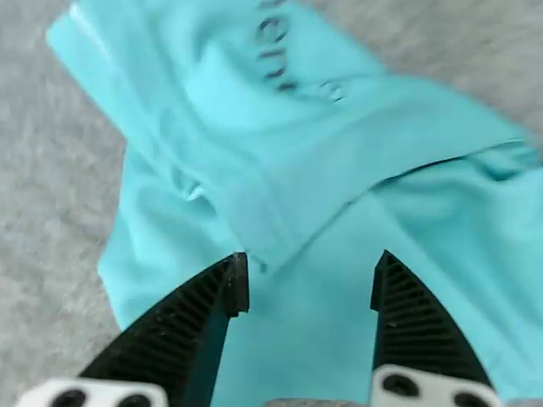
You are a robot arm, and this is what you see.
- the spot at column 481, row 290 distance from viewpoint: 0.171 m
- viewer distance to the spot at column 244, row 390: 0.189 m
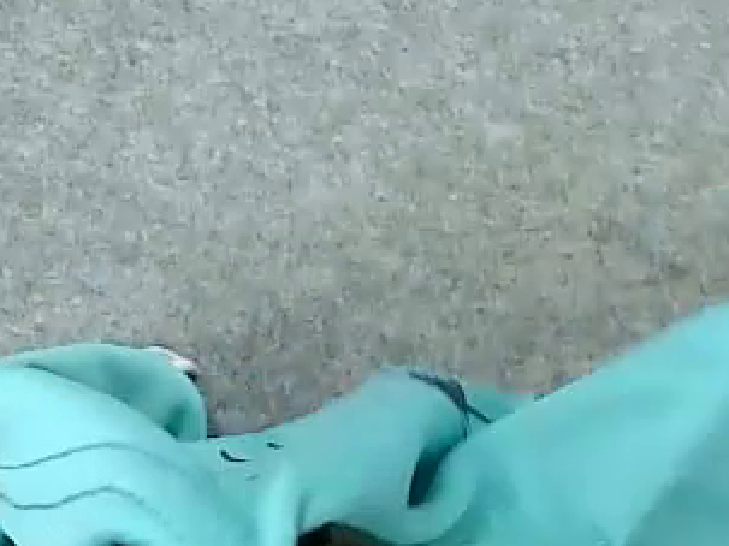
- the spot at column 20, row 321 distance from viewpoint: 0.352 m
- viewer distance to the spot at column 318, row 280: 0.388 m
